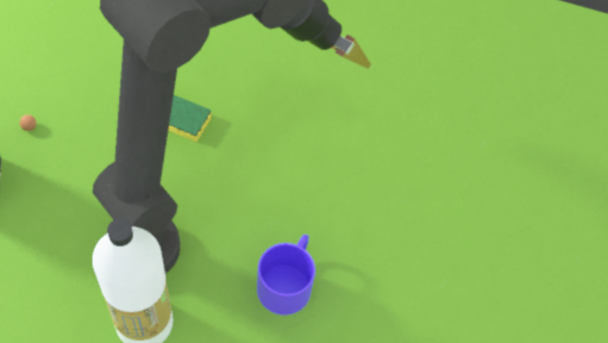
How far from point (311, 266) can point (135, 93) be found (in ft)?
1.402

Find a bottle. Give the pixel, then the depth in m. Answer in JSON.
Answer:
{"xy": [133, 285], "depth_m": 0.981}

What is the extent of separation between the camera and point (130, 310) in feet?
3.421

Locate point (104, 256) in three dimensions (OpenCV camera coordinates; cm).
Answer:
(-24.8, 10.6, 96.8)

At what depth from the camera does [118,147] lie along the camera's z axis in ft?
3.300

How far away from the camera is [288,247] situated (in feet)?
3.968

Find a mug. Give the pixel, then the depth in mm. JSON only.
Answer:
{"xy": [286, 278], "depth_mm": 1254}

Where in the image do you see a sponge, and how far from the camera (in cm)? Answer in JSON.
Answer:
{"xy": [188, 118], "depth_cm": 137.2}

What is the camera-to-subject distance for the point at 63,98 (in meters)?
1.404

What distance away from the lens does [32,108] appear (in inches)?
54.60

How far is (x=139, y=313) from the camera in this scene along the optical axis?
1.058 m

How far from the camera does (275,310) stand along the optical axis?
1216 millimetres

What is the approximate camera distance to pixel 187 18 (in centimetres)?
82.2

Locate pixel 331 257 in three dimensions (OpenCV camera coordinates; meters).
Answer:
(0.043, 0.138, 1.283)
